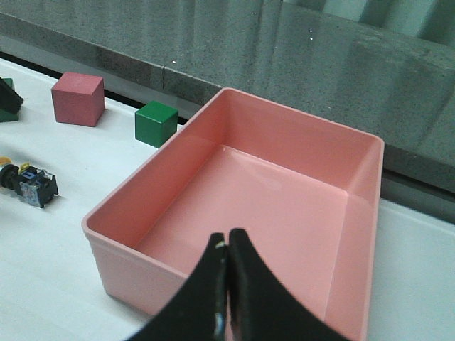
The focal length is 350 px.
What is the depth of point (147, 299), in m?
0.32
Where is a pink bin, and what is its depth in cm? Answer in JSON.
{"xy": [298, 142], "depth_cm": 52.5}
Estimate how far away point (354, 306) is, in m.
0.30
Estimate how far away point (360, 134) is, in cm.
48.4
